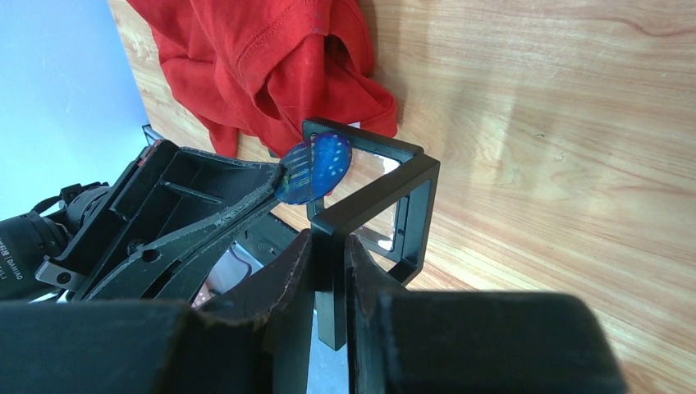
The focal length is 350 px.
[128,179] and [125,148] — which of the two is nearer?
[128,179]

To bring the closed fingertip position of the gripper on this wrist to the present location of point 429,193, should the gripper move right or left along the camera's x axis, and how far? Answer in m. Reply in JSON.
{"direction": "right", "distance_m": 0.045}

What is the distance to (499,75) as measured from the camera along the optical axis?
18.6cm

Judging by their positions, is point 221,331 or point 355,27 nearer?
point 221,331

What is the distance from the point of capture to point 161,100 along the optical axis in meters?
0.60

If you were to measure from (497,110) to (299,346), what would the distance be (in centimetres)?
16.5

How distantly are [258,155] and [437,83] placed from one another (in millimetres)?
268

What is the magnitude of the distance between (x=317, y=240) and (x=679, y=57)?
15.7cm

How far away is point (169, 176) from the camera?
0.667 feet

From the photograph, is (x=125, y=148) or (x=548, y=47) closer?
(x=548, y=47)

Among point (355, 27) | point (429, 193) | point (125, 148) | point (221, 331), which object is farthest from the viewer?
point (125, 148)

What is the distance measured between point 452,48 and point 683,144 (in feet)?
0.38

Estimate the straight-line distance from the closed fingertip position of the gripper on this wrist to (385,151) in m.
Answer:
0.05

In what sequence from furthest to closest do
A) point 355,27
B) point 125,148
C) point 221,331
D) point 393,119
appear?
point 125,148 → point 393,119 → point 355,27 → point 221,331

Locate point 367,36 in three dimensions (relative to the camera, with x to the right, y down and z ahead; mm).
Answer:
(15, -101, 223)

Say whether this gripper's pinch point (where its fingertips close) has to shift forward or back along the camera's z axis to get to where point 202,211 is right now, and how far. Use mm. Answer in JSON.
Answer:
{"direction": "forward", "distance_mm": 44}

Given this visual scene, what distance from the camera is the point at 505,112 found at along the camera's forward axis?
0.19 metres

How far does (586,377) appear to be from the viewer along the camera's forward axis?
3.0cm

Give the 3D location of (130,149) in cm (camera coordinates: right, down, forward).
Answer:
(-46.8, -9.9, 76.3)

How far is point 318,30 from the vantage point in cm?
19.2

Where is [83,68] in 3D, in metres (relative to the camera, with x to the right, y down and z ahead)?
(-0.488, -0.236, 0.650)

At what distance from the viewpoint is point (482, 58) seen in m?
0.19

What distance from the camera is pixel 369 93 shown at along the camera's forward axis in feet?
0.77

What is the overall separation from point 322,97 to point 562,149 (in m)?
0.14

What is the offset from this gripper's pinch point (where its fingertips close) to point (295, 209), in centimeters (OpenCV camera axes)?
(-5.1, -0.1, 26.8)

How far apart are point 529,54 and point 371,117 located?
0.09 metres

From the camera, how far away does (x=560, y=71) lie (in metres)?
0.17
